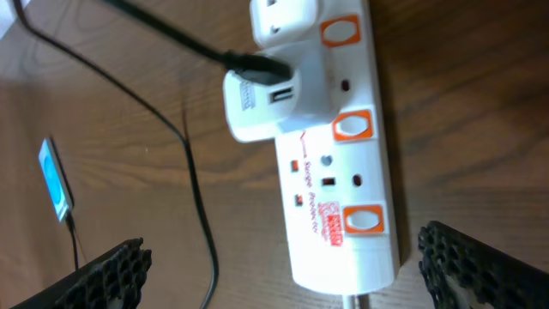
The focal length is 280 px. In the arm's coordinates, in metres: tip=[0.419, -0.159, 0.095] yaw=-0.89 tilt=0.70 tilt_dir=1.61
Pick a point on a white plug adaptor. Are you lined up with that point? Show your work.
White plug adaptor: pixel (269, 111)
Where the gripper would land if it went straight down: (349, 210)
Gap right in the picture ≈ -0.031 m
Gap up in the picture ≈ 0.055 m
Picture right, in the arm's axes = (cos(yaw), sin(yaw)) = (cos(-0.89), sin(-0.89)) = (0.629, -0.777)
Picture up, in the arm's axes = (-sin(yaw), cos(yaw)) = (0.777, 0.629)
Move = gap right × picture right + gap up × picture up = -0.031 × (0.629, -0.777) + 0.055 × (0.777, 0.629) = (0.023, 0.059) m
New position = tip + move = (0.419, -0.159) + (0.023, 0.059) = (0.442, -0.100) m
Distance to move = √(0.023² + 0.059²) = 0.063 m
Lined up (within 0.02 m)? 0.063 ≥ 0.02, so no
